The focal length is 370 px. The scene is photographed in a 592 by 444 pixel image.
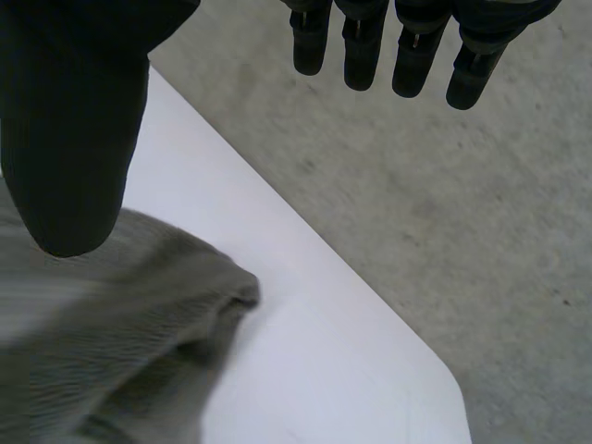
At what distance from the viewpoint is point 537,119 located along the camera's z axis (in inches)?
20.00

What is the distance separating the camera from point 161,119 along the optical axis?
524 millimetres

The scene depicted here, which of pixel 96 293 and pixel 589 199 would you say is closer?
pixel 96 293

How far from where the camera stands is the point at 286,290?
430mm

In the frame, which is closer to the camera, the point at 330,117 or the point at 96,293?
the point at 96,293

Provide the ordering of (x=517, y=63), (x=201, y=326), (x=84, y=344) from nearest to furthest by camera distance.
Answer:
(x=84, y=344) → (x=201, y=326) → (x=517, y=63)

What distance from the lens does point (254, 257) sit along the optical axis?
0.43 metres

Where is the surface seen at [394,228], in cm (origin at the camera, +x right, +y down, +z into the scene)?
(16.8, 1.6, 60.3)

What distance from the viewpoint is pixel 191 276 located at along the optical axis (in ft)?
1.07

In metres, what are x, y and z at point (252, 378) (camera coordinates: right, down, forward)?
(-0.033, 0.131, 0.297)

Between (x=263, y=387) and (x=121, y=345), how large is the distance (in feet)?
0.40

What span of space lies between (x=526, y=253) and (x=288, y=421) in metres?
0.46

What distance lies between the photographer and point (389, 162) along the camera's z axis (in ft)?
1.91

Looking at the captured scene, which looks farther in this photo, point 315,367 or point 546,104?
point 546,104

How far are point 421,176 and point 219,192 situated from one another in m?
0.31

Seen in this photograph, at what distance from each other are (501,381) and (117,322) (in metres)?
0.63

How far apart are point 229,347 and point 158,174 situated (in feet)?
0.71

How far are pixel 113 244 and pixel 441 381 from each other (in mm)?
519

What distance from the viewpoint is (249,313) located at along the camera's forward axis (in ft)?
1.16

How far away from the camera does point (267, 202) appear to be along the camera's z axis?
58.5cm

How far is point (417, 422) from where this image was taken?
0.42 m

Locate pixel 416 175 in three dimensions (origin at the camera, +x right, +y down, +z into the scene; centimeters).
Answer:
(19.5, -6.9, 57.3)

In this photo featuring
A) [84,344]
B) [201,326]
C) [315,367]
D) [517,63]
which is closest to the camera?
[84,344]
